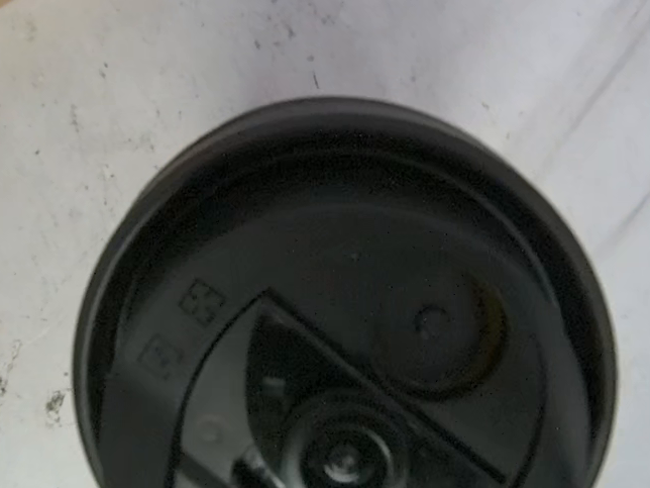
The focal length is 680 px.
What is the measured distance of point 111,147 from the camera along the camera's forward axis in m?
0.209

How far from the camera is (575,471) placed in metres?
0.108

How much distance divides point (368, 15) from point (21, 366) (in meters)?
0.159

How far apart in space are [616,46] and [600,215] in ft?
0.157

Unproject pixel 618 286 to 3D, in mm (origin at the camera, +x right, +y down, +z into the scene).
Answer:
(92, 12, 224)

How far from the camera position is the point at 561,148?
211 mm

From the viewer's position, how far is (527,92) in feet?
0.677

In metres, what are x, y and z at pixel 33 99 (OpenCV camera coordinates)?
(-0.091, -0.042, 0.205)

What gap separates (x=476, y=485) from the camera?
106mm

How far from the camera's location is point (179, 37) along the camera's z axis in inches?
7.87

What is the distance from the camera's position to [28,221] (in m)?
0.216

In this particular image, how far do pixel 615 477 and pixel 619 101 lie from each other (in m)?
0.121

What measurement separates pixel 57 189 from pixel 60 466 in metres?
0.096

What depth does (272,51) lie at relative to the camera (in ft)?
0.661

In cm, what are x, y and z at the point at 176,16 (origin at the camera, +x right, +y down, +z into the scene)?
(-4.5, -6.4, 19.8)

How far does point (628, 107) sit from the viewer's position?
8.19 inches
